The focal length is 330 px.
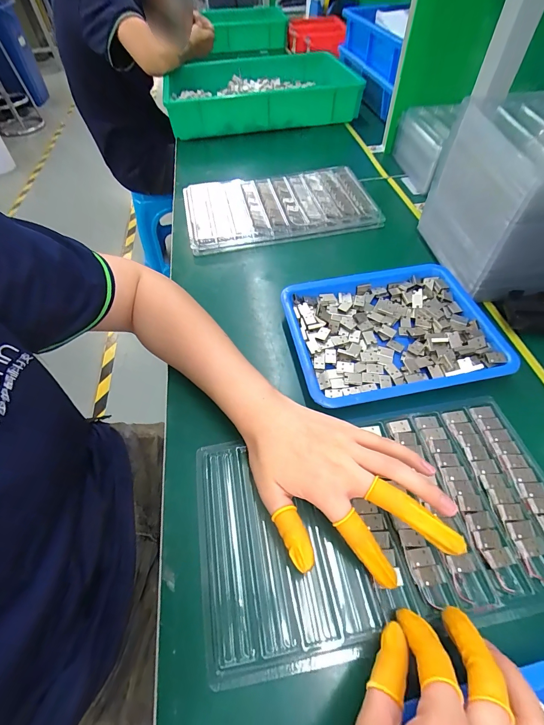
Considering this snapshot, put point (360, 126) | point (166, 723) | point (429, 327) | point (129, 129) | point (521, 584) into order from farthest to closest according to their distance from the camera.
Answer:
point (129, 129), point (360, 126), point (429, 327), point (521, 584), point (166, 723)

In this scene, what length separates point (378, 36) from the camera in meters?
0.756

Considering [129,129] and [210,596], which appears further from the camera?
[129,129]

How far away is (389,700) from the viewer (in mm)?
178

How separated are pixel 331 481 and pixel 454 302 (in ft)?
0.908

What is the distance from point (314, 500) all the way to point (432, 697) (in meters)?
0.113

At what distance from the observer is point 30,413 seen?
258mm

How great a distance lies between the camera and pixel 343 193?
0.551 m

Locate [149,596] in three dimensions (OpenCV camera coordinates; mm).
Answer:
(-143, 276, 389)

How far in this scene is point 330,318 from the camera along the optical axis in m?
0.391

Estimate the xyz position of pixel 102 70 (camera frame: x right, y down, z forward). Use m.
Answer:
(-0.459, -0.792, 0.898)

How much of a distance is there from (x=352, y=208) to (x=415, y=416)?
0.361 metres

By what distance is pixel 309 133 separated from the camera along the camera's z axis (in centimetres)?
74.7

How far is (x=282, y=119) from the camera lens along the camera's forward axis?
0.747m

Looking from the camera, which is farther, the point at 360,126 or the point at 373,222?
the point at 360,126

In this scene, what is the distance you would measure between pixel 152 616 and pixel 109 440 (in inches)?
8.51

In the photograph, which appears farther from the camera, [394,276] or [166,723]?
[394,276]

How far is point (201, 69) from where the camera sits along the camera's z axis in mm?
839

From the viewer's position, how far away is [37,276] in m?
0.256

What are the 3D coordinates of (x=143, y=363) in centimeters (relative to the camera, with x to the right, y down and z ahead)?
(-53.6, 0.3, 138.5)

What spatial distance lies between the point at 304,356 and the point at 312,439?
11.1 cm

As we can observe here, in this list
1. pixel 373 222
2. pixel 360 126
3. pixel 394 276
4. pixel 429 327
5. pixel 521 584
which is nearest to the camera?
pixel 521 584

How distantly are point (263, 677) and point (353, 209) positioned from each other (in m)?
0.558
